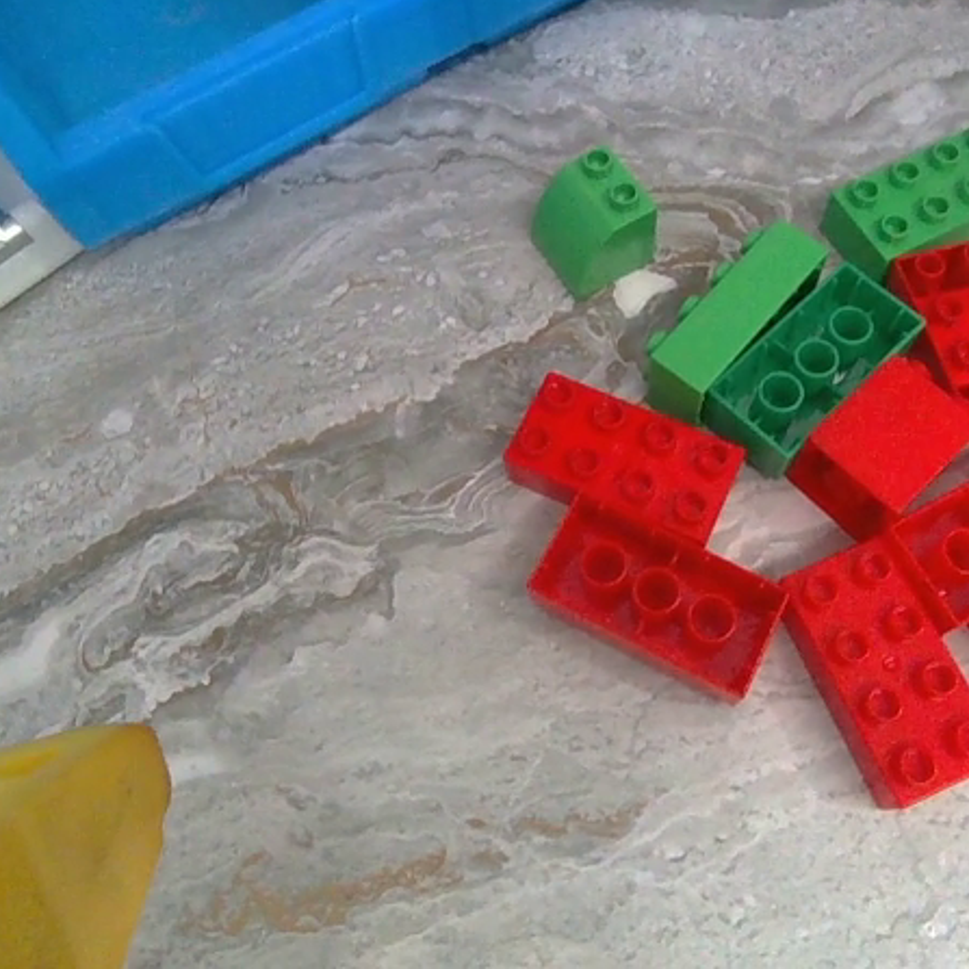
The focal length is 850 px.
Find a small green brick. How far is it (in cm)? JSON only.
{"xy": [597, 220], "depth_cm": 27.0}
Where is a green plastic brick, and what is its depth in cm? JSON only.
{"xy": [853, 324], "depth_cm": 26.1}
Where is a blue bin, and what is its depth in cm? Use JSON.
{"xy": [139, 68], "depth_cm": 34.0}
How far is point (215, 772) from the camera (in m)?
0.236
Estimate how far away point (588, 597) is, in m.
0.235
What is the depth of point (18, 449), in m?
0.278
